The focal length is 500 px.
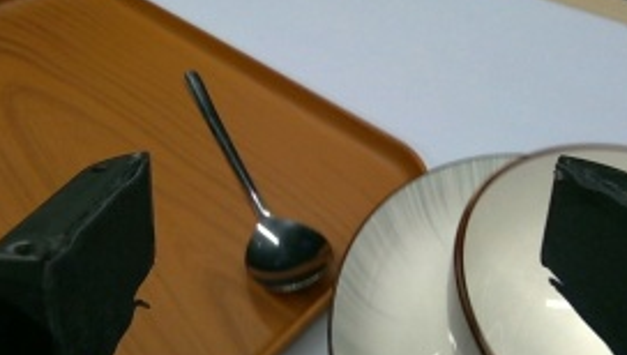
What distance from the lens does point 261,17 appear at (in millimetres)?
387

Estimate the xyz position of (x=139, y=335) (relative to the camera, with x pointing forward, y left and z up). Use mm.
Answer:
(201, 69, -62)

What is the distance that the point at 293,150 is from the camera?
27.4 cm

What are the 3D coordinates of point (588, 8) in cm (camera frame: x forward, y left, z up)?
(44.0, -24.5, 15.1)

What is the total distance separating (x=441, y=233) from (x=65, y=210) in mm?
171

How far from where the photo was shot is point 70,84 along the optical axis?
12.57 inches

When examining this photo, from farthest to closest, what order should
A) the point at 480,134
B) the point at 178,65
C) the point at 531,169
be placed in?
the point at 178,65 > the point at 480,134 > the point at 531,169

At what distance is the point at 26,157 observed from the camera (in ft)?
0.89

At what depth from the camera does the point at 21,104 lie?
30.4 centimetres

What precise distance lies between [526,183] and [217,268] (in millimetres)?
131

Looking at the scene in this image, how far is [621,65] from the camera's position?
0.34 m

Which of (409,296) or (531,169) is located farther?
(409,296)

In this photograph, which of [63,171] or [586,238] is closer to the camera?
[586,238]

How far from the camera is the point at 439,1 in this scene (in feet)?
1.33

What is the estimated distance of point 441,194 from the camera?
0.734ft

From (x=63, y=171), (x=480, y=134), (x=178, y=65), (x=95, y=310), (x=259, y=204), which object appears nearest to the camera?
(x=95, y=310)

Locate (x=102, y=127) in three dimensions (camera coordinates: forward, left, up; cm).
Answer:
(28.9, 12.4, 2.9)

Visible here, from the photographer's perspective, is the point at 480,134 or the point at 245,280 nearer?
the point at 245,280

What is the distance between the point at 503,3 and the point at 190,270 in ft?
1.09

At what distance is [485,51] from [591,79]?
6.9 centimetres

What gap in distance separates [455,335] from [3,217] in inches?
8.58

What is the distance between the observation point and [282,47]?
14.02 inches

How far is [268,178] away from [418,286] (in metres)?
0.10
